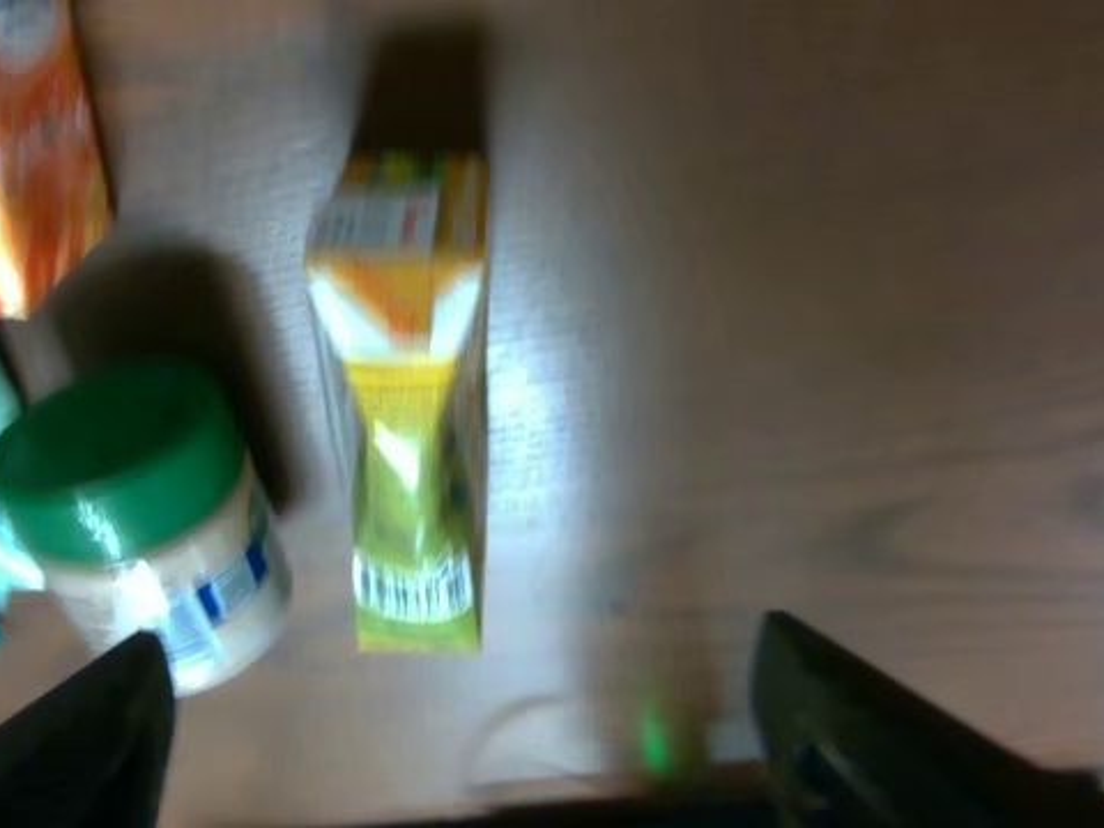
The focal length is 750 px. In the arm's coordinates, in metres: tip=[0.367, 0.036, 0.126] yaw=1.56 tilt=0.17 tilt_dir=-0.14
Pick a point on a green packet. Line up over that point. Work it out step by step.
Green packet: at (399, 251)
Spot straight below the gripper: (455, 370)
Error right in the image ≈ -0.012 m
Error up in the image ≈ 0.024 m
Image right, in the arm's axes = (cos(yaw), sin(yaw)) = (cos(1.56), sin(1.56)) = (0.011, 1.000)
Image up, in the arm's axes = (-sin(yaw), cos(yaw)) = (-1.000, 0.011)
Move = error right · image right + error up · image up = -0.012 · (0.011, 1.000) + 0.024 · (-1.000, 0.011) = (-0.024, -0.012) m
Target = tip + move = (0.367, 0.036) + (-0.024, -0.012) = (0.343, 0.024) m
Length of the move = √((-0.024)² + (-0.012)²) = 0.027 m
Lined up to begin with (within 0.02 m)? 0.027 ≥ 0.02, so no
